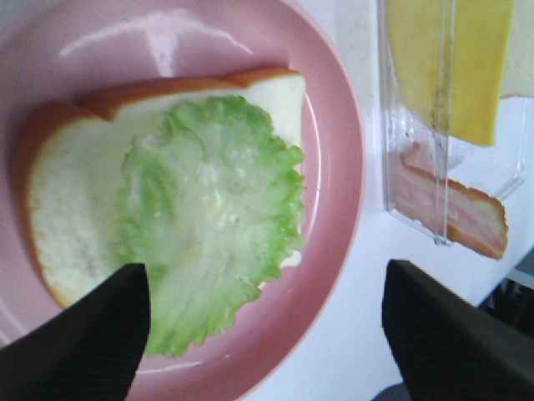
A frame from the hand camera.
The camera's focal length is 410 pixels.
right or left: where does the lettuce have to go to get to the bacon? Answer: Right.
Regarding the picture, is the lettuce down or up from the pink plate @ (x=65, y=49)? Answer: Down.
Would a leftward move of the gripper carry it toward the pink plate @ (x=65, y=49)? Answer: Yes.
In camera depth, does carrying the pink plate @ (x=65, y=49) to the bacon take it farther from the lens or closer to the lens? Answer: Farther.
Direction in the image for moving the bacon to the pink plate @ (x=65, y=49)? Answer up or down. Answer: Up.
